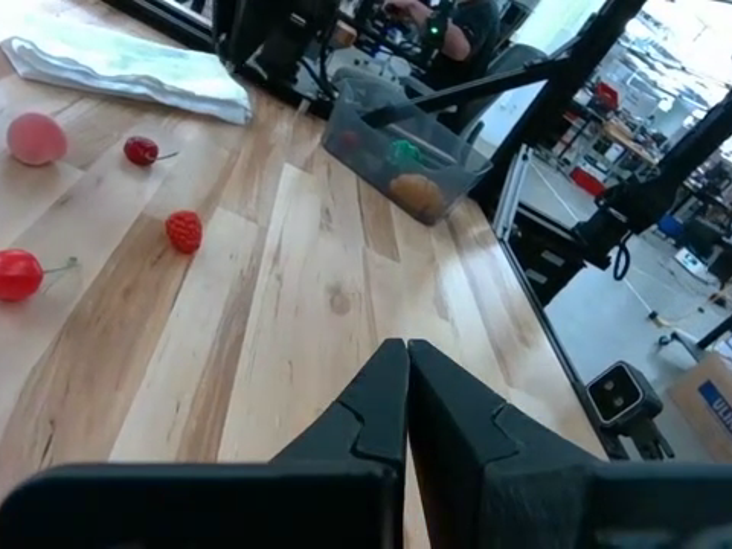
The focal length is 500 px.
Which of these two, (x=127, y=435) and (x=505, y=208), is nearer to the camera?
(x=127, y=435)

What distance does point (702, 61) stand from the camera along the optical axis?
421.6 centimetres

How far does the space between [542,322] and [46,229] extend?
0.478m

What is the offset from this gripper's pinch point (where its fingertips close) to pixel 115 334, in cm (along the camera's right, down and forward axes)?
(-13.9, 1.1, 14.2)

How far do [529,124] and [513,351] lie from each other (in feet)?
1.346

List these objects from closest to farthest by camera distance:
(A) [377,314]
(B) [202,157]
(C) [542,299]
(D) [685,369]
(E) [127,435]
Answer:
(E) [127,435] → (A) [377,314] → (B) [202,157] → (C) [542,299] → (D) [685,369]

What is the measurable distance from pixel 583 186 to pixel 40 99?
196.80 inches

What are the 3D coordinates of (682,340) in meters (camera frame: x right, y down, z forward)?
(2.442, 0.511, 3.757)

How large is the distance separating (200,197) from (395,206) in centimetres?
26.5

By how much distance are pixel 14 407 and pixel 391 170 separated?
0.472 m

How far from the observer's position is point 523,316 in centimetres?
54.3

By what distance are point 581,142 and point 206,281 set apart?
16.624ft

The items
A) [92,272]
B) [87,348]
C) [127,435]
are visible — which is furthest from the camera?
[92,272]

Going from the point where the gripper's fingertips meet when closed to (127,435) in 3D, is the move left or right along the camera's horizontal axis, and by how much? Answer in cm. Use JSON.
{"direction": "left", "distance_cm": 11.6}

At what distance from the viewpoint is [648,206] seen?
30.66 inches

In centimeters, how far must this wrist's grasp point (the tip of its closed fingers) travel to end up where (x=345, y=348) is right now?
23.4

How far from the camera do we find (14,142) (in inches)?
12.10

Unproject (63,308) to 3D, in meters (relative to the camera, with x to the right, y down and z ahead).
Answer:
(-0.152, 0.017, 0.247)

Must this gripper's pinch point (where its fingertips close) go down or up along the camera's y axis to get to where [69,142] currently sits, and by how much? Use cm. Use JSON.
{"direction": "up", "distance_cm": 11.5}

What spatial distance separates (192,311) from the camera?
293 millimetres

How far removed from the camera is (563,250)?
0.854 m

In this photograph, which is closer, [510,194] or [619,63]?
[510,194]

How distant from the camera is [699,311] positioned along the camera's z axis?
4.482 m

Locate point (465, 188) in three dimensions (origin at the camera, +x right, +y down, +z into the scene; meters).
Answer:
(0.123, -0.106, 0.609)

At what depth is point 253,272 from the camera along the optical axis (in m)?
0.353

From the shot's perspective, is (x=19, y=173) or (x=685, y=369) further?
(x=685, y=369)

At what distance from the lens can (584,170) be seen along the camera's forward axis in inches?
187.31
